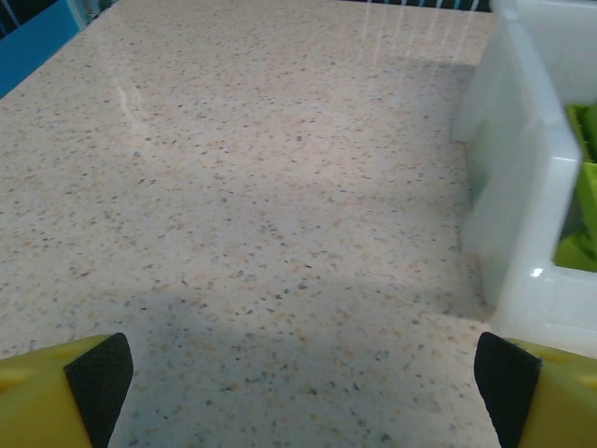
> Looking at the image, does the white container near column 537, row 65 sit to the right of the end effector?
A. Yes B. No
A. Yes
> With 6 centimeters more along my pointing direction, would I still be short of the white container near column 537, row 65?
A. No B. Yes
B. Yes
